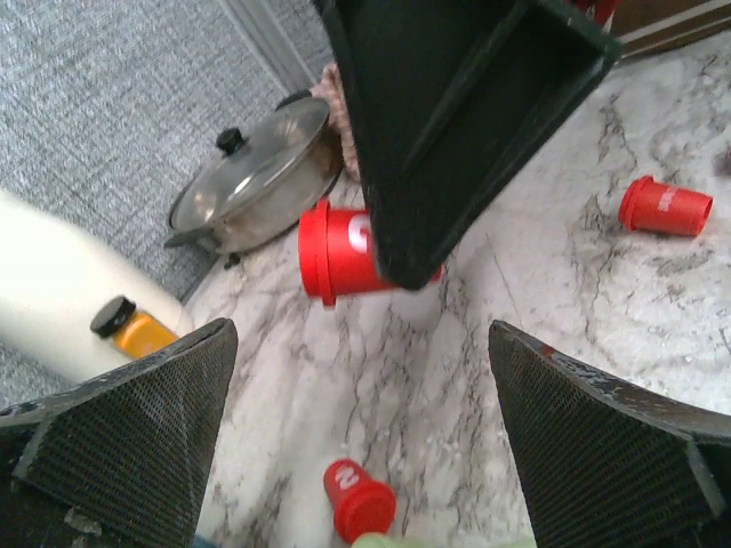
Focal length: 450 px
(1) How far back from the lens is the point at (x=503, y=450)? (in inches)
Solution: 9.8 in from the camera.
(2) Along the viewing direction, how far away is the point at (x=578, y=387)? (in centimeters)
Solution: About 8.7 cm.
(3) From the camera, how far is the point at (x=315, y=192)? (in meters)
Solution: The camera is 0.561 m from the point at (x=315, y=192).
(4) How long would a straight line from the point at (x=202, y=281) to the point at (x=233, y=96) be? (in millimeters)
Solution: Around 344 mm.
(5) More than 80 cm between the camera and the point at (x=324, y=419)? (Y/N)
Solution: N
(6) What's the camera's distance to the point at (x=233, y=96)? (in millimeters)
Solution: Approximately 759 mm.
